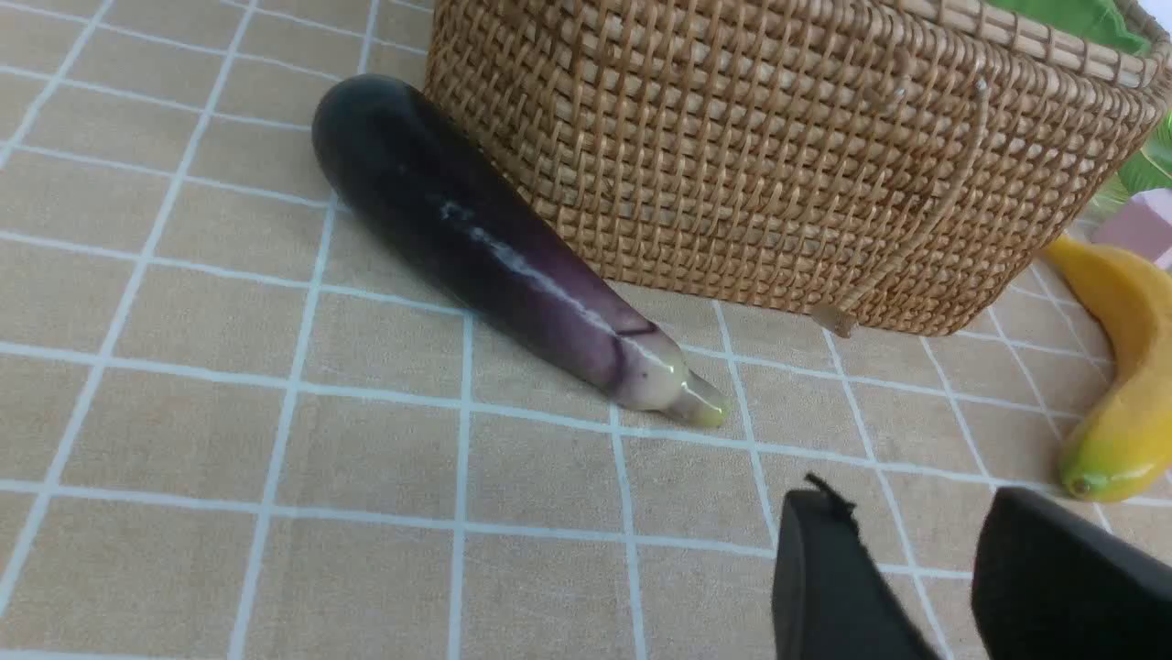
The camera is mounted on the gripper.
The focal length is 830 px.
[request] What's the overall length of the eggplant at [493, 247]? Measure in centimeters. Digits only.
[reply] 15.0
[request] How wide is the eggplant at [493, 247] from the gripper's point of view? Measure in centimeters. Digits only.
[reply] 3.7
